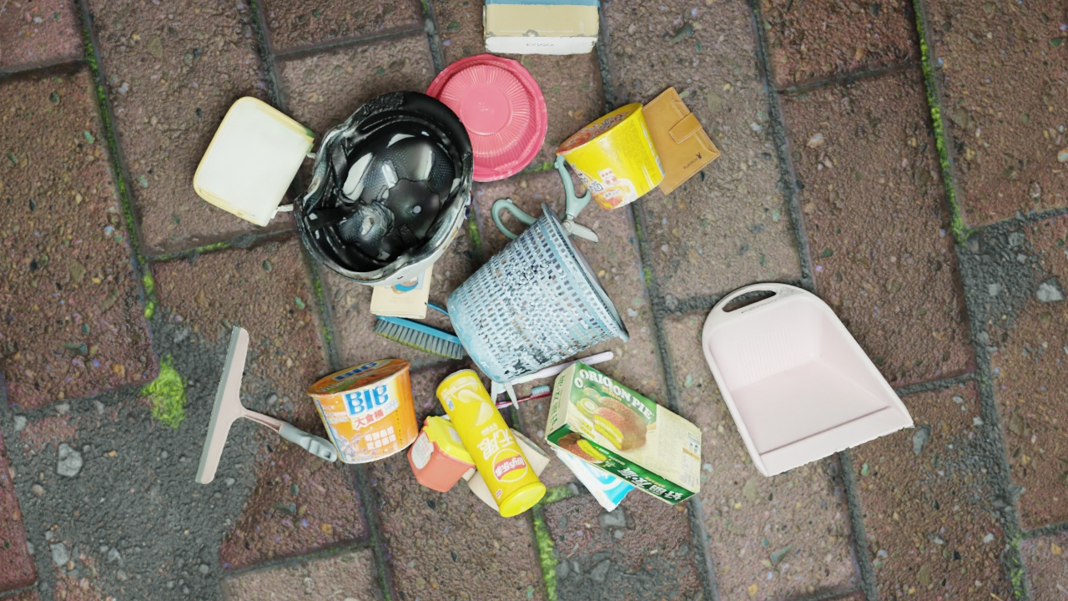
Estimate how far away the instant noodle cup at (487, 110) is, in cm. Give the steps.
Edge pixels: (463, 58), (524, 168)
Real size parallel to the image plane ≈ 18.8 cm
Apparent size = √((524 − 463)² + (168 − 58)²) = 126 px
Focal length ≈ 770 px
Depth = focal length × real size ÷ apparent size = 770 × 18.8 ÷ 126 = 114.9 cm
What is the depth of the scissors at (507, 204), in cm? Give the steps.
Edge pixels: (493, 203), (588, 202)
Real size parallel to the image plane ≈ 14.5 cm
Apparent size = √((588 − 493)² + (203 − 202)²) = 95 px
Depth = focal length × real size ÷ apparent size = 770 × 14.5 ÷ 95 = 117.5 cm
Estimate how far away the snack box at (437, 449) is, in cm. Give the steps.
Edge pixels: (427, 416), (462, 477)
Real size parallel to the image plane ≈ 10.5 cm
Apparent size = √((462 − 427)² + (477 − 416)²) = 70 px
Depth = focal length × real size ÷ apparent size = 770 × 10.5 ÷ 70 = 115.5 cm
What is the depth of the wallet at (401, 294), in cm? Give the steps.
Edge pixels: (372, 291), (429, 291)
Real size parallel to the image plane ≈ 8.5 cm
Apparent size = 429 − 372 = 57 px
Depth = focal length × real size ÷ apparent size = 770 × 8.5 ÷ 57 = 114.8 cm
